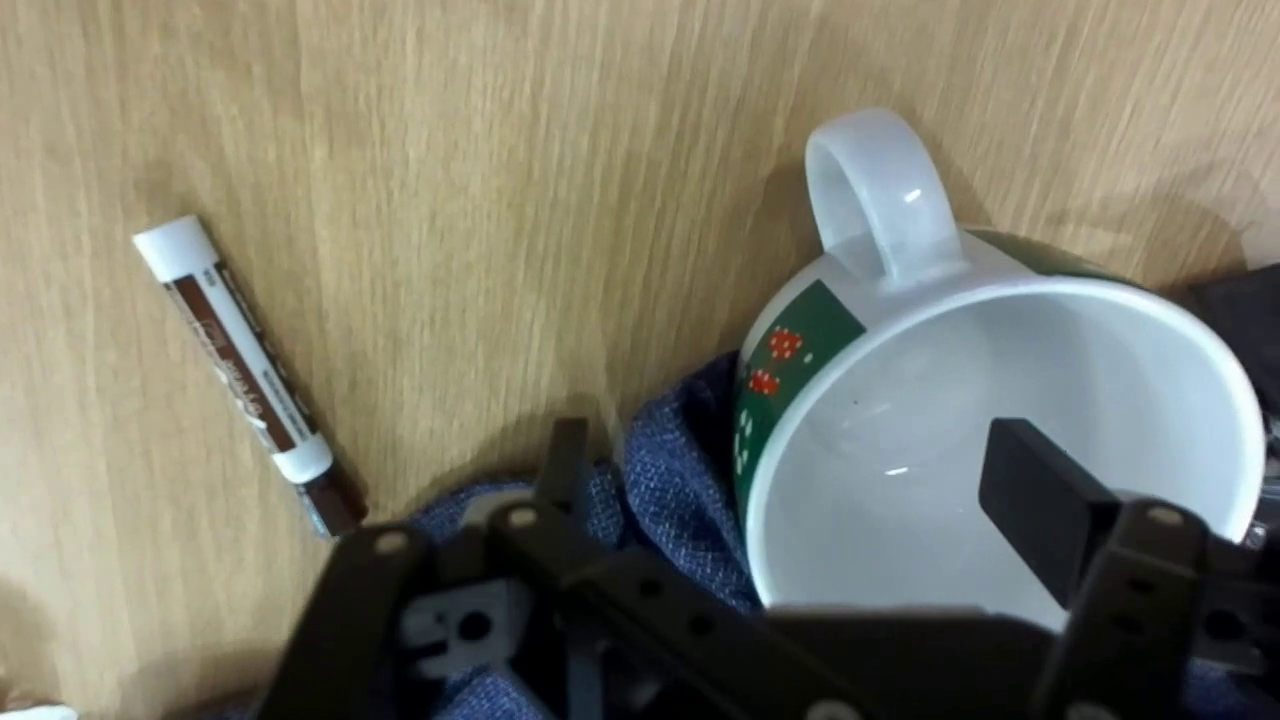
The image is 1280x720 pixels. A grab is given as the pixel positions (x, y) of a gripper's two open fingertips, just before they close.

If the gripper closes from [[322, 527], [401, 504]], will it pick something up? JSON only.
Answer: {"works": false, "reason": "off_balance"}

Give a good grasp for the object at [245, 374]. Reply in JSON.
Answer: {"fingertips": [[223, 395], [323, 364]]}

